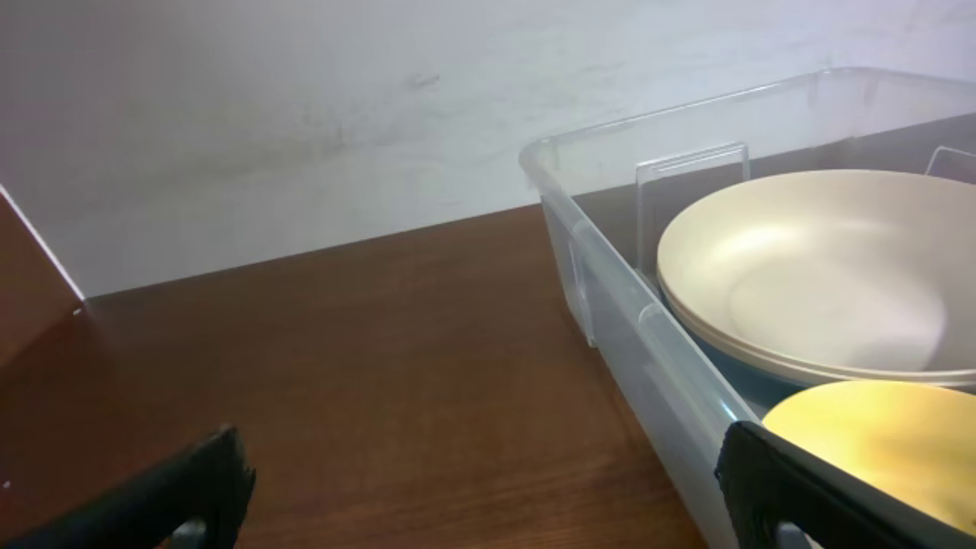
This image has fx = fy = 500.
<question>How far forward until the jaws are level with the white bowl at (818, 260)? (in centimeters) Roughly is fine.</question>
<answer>Approximately 25 cm.</answer>
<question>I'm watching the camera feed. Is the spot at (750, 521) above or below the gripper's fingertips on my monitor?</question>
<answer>Below.</answer>
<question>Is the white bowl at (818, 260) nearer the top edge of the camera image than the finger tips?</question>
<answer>Yep.</answer>
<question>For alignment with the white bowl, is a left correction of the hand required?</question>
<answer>Nope.</answer>
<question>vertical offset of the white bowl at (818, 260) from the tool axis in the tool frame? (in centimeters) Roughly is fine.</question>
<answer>Down 7 cm.</answer>
